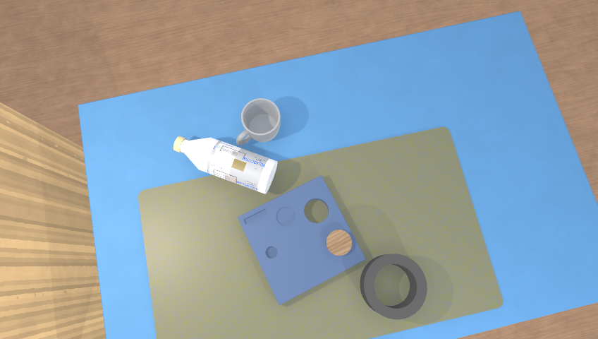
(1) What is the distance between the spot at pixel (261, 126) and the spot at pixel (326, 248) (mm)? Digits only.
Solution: 278
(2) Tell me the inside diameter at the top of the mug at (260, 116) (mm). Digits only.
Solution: 68
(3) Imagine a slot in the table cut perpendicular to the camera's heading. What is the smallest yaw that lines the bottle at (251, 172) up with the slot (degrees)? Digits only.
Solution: 20
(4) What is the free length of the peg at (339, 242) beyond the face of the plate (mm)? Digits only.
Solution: 8
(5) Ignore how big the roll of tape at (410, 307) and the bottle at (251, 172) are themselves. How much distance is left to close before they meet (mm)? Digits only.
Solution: 233
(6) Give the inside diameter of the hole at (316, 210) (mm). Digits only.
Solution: 47
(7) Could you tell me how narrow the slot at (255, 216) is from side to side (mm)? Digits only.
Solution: 10
